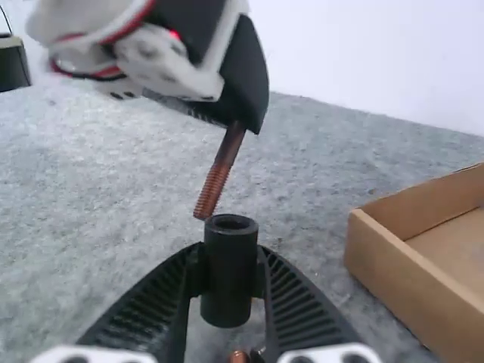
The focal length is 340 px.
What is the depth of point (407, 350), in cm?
15.7
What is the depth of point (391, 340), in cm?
16.1
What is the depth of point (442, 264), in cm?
20.0
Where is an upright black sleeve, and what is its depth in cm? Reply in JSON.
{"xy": [231, 266], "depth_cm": 11.4}
